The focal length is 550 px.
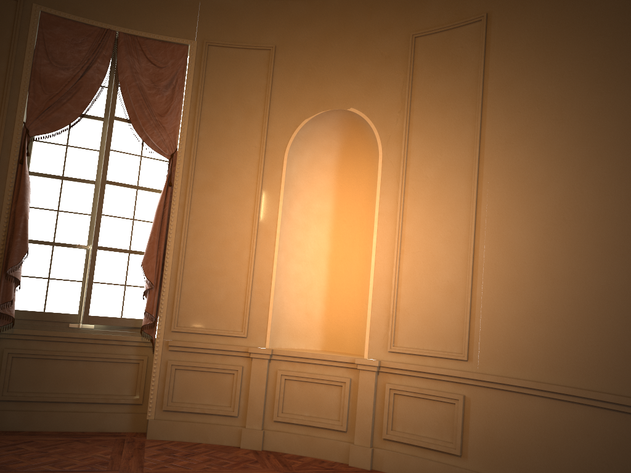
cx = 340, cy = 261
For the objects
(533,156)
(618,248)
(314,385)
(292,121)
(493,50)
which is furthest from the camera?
(292,121)

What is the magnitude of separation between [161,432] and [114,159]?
256 centimetres

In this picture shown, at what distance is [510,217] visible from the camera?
409 cm

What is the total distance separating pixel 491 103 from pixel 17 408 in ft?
15.8

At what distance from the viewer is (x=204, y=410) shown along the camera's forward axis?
493 cm

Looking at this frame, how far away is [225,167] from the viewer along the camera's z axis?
520 centimetres

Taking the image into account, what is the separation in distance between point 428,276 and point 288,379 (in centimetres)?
157

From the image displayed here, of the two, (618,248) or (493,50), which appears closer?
(618,248)

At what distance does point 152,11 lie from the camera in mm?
5253

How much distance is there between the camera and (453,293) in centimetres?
433

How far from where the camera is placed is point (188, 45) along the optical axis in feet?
17.5

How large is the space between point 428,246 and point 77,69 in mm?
3528

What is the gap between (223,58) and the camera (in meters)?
5.31

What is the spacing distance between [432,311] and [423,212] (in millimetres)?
832

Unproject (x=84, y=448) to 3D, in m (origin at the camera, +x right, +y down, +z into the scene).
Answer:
(-2.08, 1.51, 4.43)

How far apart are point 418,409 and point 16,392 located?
3524mm

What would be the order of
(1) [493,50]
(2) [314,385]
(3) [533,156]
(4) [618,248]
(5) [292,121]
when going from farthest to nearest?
(5) [292,121] → (2) [314,385] → (1) [493,50] → (3) [533,156] → (4) [618,248]

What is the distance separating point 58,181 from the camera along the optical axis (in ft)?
16.6

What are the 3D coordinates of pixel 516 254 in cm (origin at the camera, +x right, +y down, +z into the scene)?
(129, -6, 402)

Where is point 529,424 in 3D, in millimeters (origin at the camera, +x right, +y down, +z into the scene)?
(1304, 1121, 3772)

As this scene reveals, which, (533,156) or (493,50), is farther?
(493,50)

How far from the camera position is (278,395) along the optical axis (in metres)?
4.87
